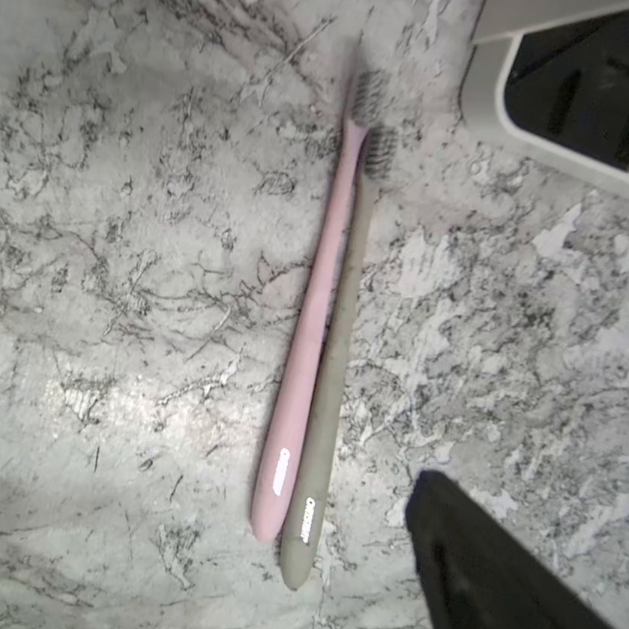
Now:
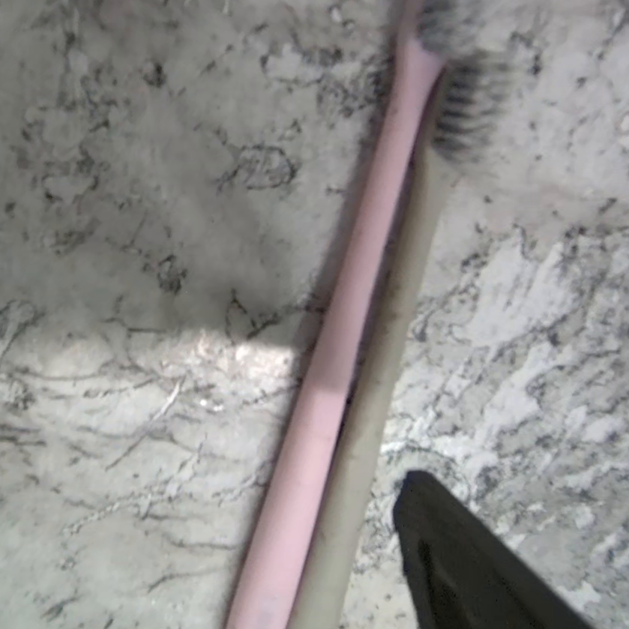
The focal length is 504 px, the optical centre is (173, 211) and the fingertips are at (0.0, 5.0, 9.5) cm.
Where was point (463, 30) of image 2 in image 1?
[369, 115]
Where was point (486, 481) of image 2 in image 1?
[421, 396]
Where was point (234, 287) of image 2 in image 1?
[262, 249]
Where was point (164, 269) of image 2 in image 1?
[224, 236]
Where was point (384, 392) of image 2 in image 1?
[349, 319]
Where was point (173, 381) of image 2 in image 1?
[227, 305]
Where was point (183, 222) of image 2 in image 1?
[235, 210]
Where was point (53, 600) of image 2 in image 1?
[147, 455]
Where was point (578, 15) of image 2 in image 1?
[437, 111]
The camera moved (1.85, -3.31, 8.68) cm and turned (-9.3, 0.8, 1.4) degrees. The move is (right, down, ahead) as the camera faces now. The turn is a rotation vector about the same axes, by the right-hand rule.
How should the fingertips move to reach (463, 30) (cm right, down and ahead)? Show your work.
Same point in image 1: (369, 115)
Lens distortion: small
Corrected for the turn = (369, 115) rotated by (9.3, -0.8, -1.4) degrees = (366, 23)
Parallax in x = 366 - 463 = -97 px
Pixels from centre = 366 - 173 = 193 px
Depth = (focal length * move right - pixels from centre * move ahead) / parallax = (504 * 1.85 - 193 * 8.68) / (-97) = (932.4 - 1675.24) / (-97) = -742.84 / (-97) = 7.7 cm
Right of the camera ≈ 4.4 cm
Down from the camera ≈ -2.6 cm
From the fingertips = (right, down, depth) - fingertips = (4.4, -2.6, 7.7) - (0.0, 5.0, 9.5) = (4.4, -7.6, -1.8) cm
Between the fingers? no
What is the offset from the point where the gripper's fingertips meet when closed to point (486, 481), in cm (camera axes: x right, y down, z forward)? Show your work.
Same point in image 1: (421, 396)
Lens distortion: small
Corrected for the turn = (421, 396) rotated by (9.3, -0.8, -1.4) degrees = (405, 301)
Parallax in y = 301 - 481 = -180 px
Pixels from centre = 301 - 211 = 90 px
Depth = (focal length * move down - pixels from centre * move ahead) / parallax = (504 * (-3.31) - 90 * 8.68) / (-180) = (-1668.24 - 781.2) / (-180) = -2449.44 / (-180) = 13.6 cm
Right of the camera ≈ 8.5 cm
Down from the camera ≈ 6.8 cm
From the fingertips = (right, down, depth) - fingertips = (8.5, 6.8, 13.6) - (0.0, 5.0, 9.5) = (8.5, 1.8, 4.1) cm
Between the fingers? no
